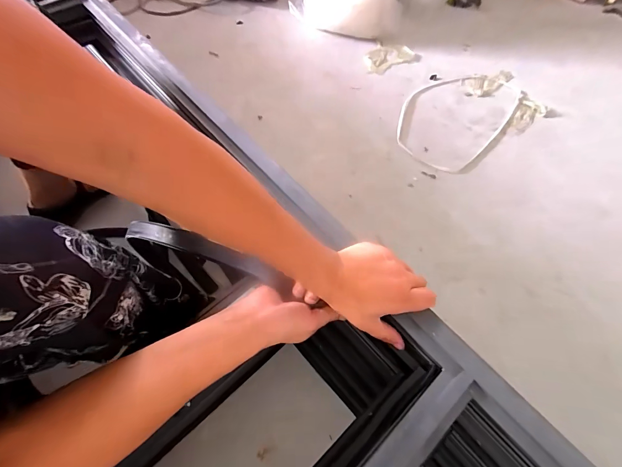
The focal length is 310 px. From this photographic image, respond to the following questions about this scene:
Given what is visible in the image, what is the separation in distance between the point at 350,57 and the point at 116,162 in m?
1.204

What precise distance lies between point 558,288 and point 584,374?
0.675 ft

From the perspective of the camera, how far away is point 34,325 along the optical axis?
0.231 m

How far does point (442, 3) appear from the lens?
140.0 cm

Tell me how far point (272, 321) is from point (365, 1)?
1.255 m

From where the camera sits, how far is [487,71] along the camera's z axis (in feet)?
3.957

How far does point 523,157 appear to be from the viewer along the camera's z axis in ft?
3.348

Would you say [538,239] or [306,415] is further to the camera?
[538,239]

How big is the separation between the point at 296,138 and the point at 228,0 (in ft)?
2.879

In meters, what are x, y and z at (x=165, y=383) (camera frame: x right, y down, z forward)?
(-0.136, 0.141, 0.295)

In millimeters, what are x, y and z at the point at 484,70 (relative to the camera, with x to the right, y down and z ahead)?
(667, -625, 1206)

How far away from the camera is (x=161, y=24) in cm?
131.2

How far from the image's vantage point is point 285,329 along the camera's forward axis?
347 mm

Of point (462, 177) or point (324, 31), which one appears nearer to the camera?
point (462, 177)

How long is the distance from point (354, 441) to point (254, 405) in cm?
37.0

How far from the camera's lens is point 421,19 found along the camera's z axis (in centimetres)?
132.6

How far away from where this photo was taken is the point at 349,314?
14.01 inches

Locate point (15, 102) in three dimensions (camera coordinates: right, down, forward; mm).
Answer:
(-151, -67, 161)

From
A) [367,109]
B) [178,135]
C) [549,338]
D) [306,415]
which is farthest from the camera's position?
[367,109]

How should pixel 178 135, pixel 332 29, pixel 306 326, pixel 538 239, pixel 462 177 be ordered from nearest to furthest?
pixel 178 135, pixel 306 326, pixel 538 239, pixel 462 177, pixel 332 29

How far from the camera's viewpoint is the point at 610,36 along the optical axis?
4.441 ft

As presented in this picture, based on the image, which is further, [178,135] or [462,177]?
[462,177]

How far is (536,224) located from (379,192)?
1.491ft
